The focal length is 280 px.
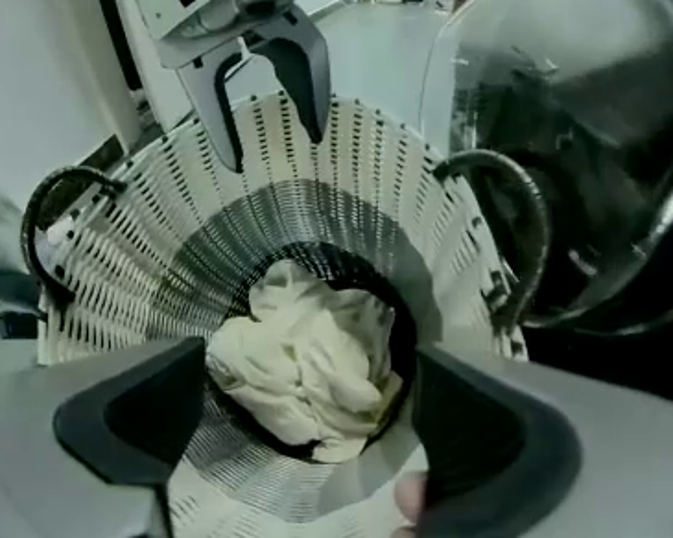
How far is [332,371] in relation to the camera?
339mm

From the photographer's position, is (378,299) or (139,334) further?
(378,299)

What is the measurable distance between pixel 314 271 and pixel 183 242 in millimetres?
306

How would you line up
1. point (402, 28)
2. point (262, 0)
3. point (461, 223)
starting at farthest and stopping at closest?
point (402, 28)
point (461, 223)
point (262, 0)

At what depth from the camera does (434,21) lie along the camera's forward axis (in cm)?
206.8

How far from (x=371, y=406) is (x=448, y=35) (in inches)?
16.69

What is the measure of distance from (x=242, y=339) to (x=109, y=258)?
206 millimetres

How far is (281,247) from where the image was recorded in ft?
1.71

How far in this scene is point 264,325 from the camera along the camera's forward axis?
1.344 feet

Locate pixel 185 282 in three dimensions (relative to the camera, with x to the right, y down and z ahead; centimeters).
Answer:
(-20.7, 2.5, 35.3)

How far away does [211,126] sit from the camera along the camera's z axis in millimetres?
169

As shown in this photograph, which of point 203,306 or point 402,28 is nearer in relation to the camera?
point 203,306

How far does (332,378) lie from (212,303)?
21.9cm

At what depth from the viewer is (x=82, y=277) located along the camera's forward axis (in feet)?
0.63

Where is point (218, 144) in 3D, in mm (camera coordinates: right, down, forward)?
(-89, -92, 181)

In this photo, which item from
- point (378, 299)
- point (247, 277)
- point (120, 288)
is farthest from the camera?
point (378, 299)

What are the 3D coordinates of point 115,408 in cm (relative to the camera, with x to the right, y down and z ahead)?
(-4.2, 3.0, 4.4)

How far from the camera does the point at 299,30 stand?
0.505 feet

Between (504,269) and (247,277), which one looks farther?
(247,277)

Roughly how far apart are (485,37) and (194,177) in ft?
1.17

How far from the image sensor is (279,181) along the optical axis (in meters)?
0.41

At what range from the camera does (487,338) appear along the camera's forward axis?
173mm

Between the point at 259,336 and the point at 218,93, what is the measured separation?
317 millimetres
